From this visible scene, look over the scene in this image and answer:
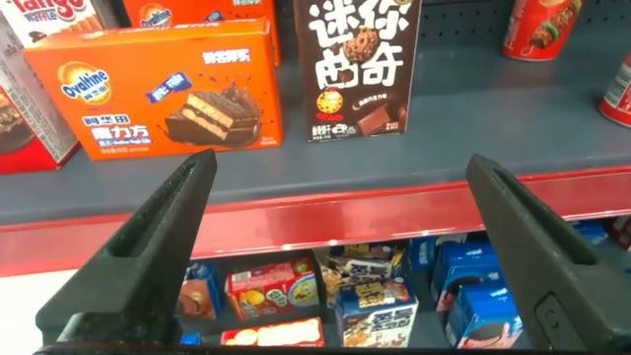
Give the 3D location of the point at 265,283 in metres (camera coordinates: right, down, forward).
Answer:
(-0.085, 0.172, 0.562)

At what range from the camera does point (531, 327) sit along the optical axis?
8.6cm

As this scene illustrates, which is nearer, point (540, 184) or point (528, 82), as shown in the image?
point (540, 184)

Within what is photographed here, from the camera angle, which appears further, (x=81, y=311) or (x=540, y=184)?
(x=540, y=184)

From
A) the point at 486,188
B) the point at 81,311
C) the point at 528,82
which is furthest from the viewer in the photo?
the point at 528,82

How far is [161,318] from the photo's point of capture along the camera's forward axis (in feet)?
0.263

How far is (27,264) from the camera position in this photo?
9.76 inches

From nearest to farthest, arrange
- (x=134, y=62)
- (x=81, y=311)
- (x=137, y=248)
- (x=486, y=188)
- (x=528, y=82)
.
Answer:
(x=81, y=311)
(x=137, y=248)
(x=486, y=188)
(x=134, y=62)
(x=528, y=82)

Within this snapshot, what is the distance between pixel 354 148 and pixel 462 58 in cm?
26.0

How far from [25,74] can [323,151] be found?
236mm

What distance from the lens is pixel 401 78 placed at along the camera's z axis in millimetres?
262

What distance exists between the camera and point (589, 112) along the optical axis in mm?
311

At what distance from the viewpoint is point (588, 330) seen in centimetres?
6.8

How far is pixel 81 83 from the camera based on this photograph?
0.247 m

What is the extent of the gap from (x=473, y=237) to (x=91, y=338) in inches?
24.13

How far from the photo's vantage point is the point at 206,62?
24.5 centimetres

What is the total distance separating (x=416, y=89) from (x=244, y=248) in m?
0.257

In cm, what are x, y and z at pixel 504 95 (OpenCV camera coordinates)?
(20.3, -9.6, 34.6)

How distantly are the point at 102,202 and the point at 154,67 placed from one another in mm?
109

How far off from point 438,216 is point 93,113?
0.940 ft

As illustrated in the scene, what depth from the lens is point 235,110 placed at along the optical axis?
0.268 m

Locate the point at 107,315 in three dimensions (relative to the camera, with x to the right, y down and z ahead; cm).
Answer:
(-4.1, 2.6, 6.4)

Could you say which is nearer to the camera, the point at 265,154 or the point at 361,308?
the point at 265,154
